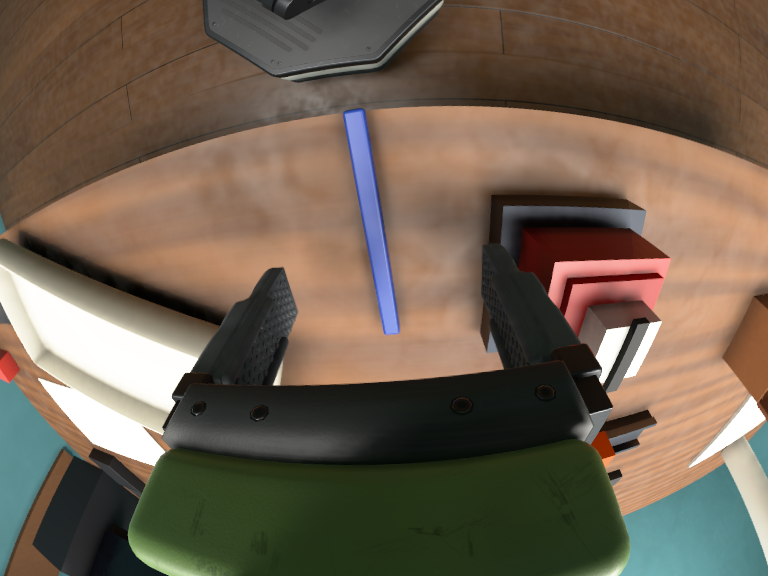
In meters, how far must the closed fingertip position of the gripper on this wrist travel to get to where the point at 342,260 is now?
0.049

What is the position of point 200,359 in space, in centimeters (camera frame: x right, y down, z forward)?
(-6.3, 2.5, 9.5)

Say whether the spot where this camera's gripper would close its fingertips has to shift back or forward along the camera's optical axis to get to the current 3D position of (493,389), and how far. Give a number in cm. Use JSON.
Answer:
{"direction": "back", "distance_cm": 9.3}

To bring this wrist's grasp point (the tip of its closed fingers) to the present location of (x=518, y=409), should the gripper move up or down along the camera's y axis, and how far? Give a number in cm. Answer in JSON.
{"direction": "down", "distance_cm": 2.7}

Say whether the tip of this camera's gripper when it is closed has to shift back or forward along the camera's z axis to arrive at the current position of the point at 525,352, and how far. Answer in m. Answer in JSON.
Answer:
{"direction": "back", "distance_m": 0.069}

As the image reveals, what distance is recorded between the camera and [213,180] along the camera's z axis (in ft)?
0.543

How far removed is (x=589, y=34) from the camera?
0.589 meters

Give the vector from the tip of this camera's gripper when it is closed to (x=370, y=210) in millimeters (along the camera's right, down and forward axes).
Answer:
(-7, -37, 11)

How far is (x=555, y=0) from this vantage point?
54.9 centimetres

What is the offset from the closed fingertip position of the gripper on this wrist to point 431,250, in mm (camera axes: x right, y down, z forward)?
(28, -19, 35)

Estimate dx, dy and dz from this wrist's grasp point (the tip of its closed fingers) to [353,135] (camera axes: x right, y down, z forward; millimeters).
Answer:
(-15, -71, -10)

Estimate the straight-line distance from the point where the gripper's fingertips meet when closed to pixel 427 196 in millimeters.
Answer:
56

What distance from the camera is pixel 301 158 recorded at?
160 millimetres

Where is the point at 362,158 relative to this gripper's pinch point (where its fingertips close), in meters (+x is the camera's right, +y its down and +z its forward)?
(-0.011, -0.061, -0.003)

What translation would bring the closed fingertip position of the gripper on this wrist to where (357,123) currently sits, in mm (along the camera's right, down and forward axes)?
(-13, -76, -13)

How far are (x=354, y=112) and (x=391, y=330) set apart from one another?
134mm

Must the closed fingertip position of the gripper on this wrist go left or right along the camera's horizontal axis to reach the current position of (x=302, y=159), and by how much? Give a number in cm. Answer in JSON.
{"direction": "left", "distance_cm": 4.5}

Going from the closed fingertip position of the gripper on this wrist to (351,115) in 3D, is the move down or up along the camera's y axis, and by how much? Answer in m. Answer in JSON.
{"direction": "up", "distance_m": 0.080}
